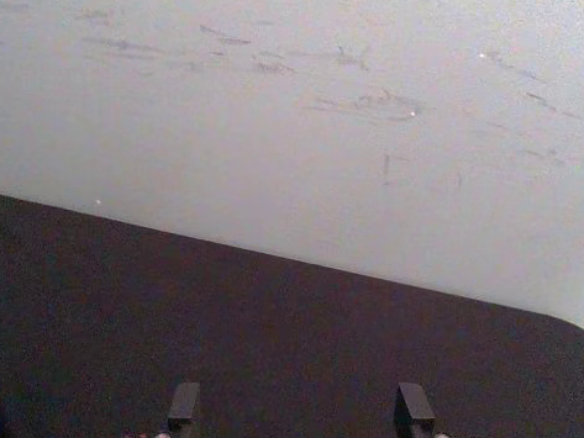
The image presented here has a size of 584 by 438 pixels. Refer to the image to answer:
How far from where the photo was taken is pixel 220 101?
0.41 meters

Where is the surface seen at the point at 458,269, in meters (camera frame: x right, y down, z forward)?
(0.154, 0.047, 0.453)

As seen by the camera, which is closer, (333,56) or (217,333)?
(217,333)

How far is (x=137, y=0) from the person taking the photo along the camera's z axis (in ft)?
1.24

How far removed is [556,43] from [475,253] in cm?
18.0

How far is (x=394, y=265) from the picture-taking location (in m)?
0.46

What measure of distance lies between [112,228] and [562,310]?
0.43 meters

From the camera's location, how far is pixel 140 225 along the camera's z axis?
467 mm

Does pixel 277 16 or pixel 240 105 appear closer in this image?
pixel 277 16

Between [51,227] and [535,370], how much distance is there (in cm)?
42.5

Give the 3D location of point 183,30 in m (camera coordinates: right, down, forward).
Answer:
(-0.085, -0.147, 0.383)

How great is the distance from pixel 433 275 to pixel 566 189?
131 mm

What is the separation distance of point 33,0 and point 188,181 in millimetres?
187

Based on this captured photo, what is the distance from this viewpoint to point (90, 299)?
13.98 inches

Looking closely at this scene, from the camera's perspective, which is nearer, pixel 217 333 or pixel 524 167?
pixel 217 333

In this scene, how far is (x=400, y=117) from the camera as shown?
39.6cm

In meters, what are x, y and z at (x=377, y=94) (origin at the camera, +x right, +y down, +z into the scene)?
(0.067, -0.098, 0.389)

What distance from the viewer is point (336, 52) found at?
0.38 metres

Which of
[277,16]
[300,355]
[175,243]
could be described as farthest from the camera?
[175,243]

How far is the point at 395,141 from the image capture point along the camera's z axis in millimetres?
404

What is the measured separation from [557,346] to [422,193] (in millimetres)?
176

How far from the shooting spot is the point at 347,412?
0.31m

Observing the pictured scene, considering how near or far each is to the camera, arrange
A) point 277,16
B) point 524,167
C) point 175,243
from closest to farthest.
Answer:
1. point 277,16
2. point 524,167
3. point 175,243
